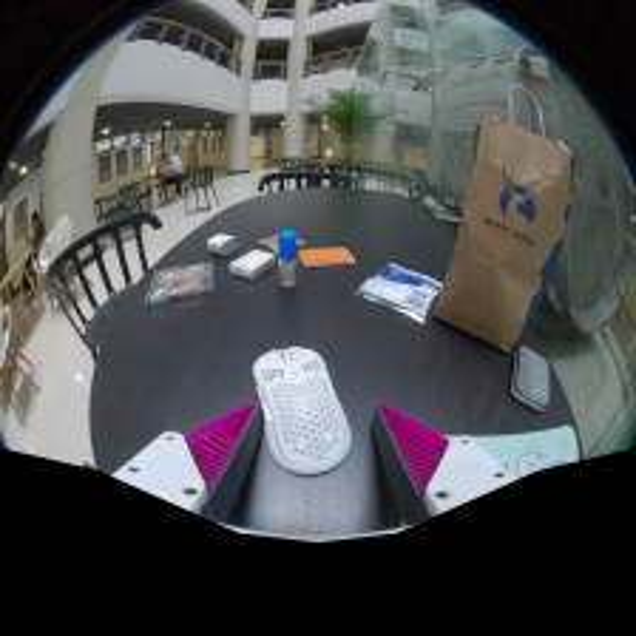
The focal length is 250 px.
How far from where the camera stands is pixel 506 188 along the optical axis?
0.174 m

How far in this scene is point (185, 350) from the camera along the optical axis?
252 mm

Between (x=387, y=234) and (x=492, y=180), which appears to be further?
(x=387, y=234)

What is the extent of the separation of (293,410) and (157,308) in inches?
10.56

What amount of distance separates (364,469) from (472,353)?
0.202 meters

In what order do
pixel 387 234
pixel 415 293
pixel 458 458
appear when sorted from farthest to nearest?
pixel 387 234 > pixel 415 293 > pixel 458 458

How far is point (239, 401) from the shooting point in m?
0.208

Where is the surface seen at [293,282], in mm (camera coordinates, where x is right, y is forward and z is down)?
(-36, 363, -51)

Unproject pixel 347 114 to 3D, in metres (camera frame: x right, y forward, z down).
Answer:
(0.513, 3.225, -3.531)

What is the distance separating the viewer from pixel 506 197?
17.9 cm

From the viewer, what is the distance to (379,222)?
664 mm

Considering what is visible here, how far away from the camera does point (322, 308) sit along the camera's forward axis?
326mm

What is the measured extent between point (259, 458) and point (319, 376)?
85 mm

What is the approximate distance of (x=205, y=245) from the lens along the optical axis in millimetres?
490

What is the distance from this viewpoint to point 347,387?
0.229m

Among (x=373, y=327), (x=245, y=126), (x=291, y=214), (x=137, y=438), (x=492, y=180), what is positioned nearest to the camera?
(x=137, y=438)

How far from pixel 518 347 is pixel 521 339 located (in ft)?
0.148

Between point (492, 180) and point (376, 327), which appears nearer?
point (492, 180)

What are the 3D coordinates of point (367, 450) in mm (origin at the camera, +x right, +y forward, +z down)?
(40, 178, 107)

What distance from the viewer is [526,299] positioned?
0.713ft

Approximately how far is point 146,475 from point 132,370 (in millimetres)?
215

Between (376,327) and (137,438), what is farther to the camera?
(376,327)

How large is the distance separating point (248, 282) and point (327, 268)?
0.444 feet
